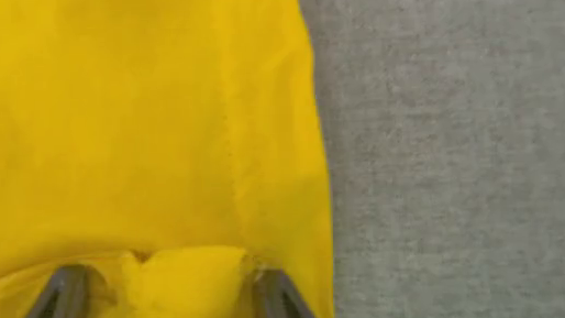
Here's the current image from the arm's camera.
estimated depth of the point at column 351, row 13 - 12 cm.
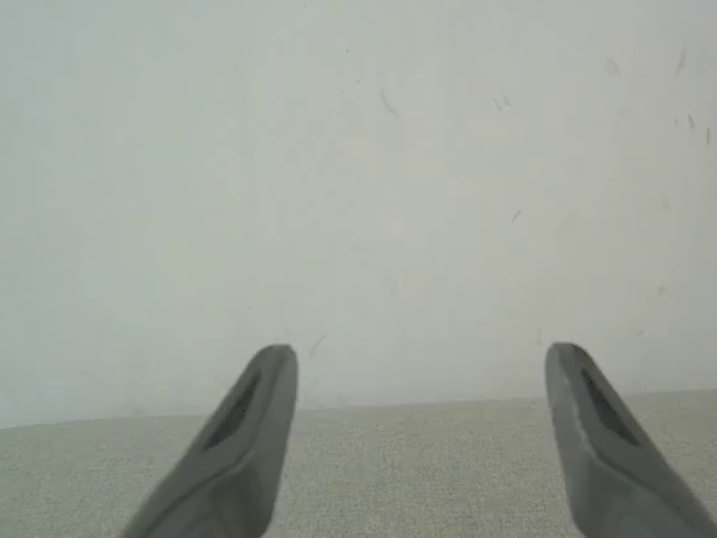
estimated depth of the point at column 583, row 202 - 56 cm.
